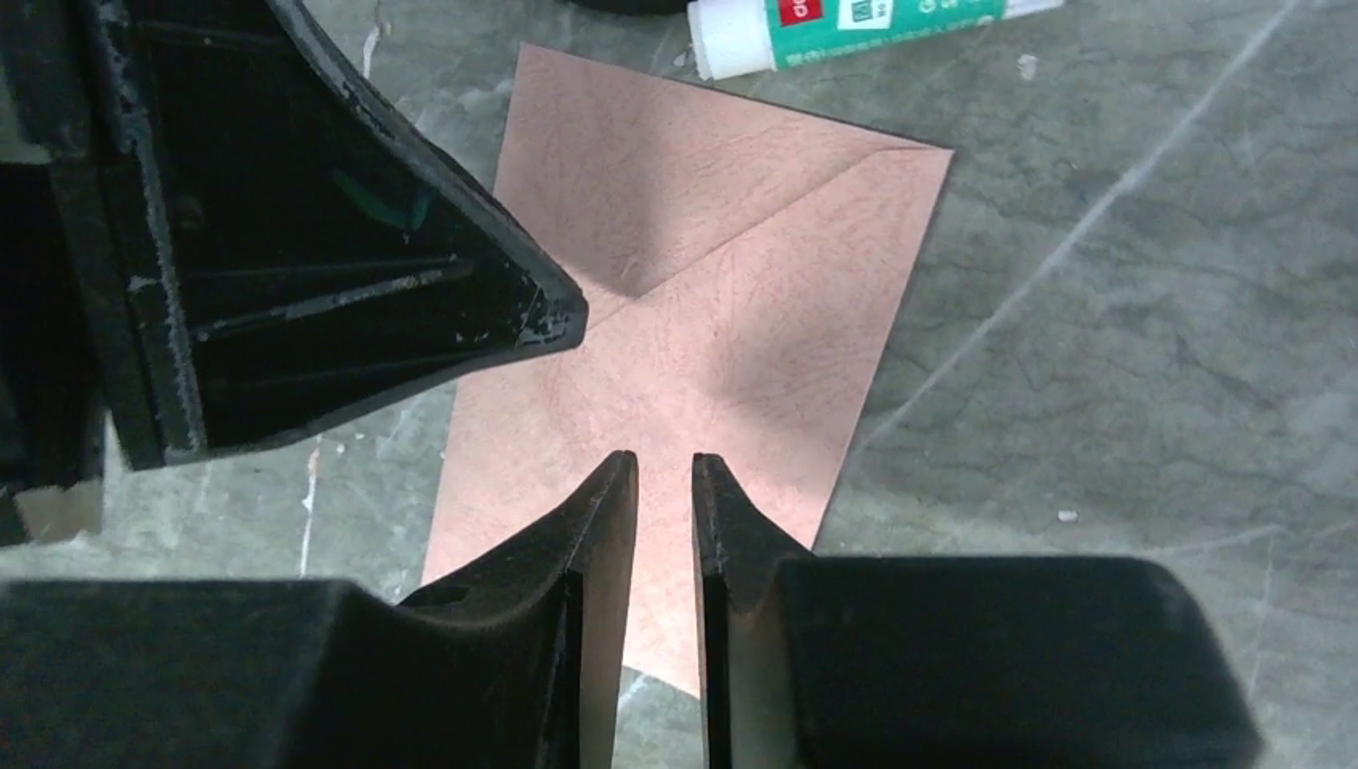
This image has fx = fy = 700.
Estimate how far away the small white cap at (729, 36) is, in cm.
14.7
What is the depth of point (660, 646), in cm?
20.8
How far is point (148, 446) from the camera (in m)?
0.100
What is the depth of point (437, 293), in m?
0.131
